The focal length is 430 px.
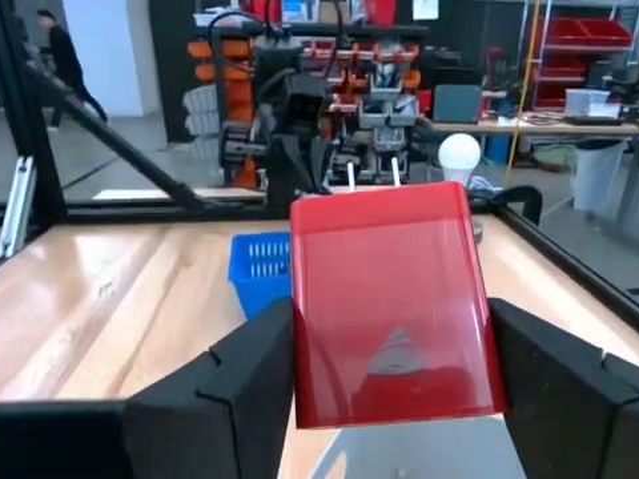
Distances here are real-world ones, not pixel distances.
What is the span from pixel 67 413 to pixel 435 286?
7.9 cm

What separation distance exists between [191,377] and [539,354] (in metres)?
0.06

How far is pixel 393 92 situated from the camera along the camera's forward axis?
6.944 ft

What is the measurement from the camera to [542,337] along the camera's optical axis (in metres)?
0.08

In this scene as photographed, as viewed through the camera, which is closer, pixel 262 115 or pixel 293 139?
pixel 293 139

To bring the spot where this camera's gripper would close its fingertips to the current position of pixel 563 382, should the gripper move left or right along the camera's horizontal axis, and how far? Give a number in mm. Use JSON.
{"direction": "right", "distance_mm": 22}

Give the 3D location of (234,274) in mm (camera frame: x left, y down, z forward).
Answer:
(82, 35, 433)

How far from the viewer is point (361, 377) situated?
3.76 inches

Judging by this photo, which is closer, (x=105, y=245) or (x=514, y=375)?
(x=514, y=375)

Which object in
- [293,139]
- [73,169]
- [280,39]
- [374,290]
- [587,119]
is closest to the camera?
[374,290]

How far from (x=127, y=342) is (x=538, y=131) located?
2230 mm

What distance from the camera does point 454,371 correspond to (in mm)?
92

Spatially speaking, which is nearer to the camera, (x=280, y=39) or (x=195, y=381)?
(x=195, y=381)

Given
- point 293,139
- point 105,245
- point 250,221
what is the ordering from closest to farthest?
1. point 293,139
2. point 105,245
3. point 250,221

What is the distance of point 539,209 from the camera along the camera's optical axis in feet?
2.42

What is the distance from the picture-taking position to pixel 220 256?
0.59 meters

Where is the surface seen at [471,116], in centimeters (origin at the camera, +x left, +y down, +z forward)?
(-76.1, -61.3, 211.0)

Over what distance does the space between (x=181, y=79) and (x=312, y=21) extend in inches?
72.47

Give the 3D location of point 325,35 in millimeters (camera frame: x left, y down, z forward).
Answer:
(-32, -976, 2069)

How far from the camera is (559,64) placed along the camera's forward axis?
3550 mm

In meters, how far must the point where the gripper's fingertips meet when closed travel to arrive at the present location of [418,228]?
0.02

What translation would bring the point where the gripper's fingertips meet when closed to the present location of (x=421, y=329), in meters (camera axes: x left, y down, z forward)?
(-0.005, 0.001, -0.012)

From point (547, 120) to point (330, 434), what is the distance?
8.124 feet

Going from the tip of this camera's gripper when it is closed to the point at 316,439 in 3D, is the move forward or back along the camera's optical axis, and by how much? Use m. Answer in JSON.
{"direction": "forward", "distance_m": 0.202}

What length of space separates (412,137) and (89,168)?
8.382 ft

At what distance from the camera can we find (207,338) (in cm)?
42.4

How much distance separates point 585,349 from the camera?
0.234 ft
